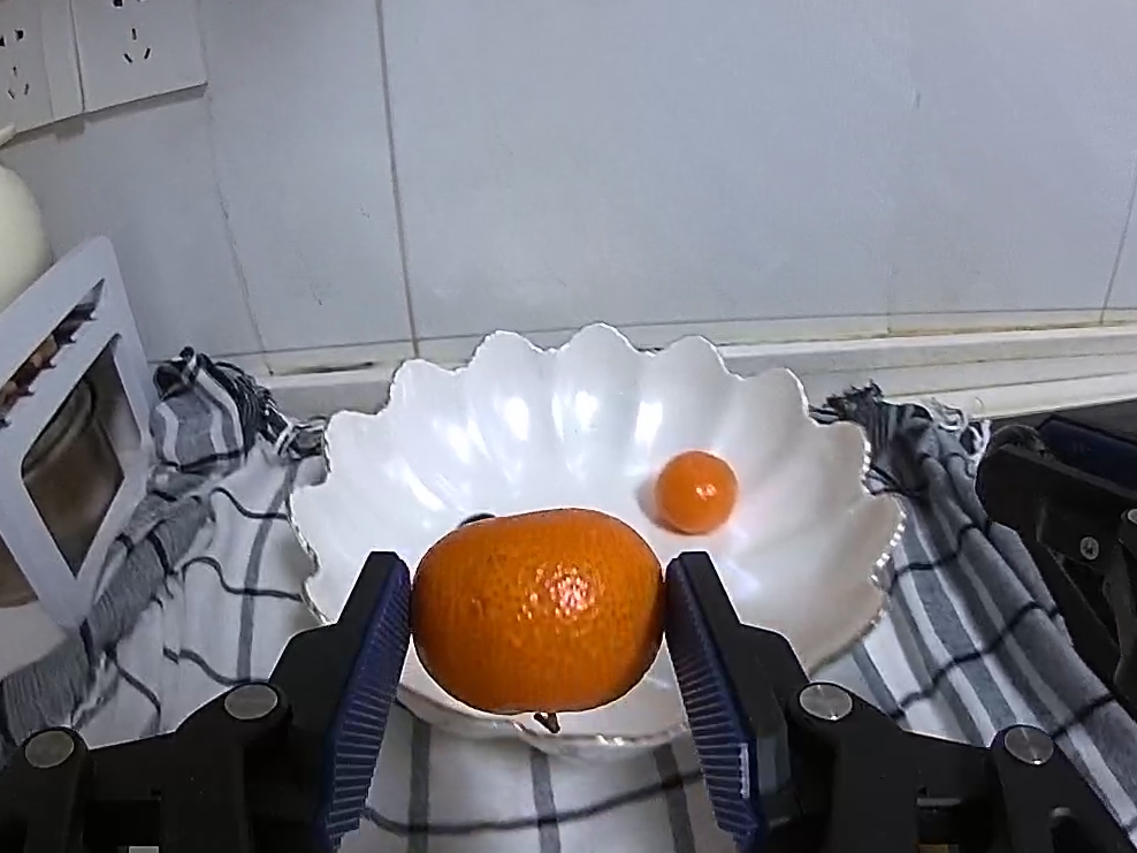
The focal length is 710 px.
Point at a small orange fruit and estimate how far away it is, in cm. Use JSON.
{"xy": [695, 493], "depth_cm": 36.2}
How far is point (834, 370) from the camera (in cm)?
48.1
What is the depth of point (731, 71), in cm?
38.2
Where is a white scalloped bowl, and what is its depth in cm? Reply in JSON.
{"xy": [833, 527], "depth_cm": 33.1}
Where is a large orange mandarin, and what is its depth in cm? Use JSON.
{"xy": [540, 610], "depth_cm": 10.6}
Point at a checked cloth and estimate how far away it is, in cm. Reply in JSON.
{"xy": [546, 850], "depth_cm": 23.5}
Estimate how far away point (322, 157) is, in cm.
39.3
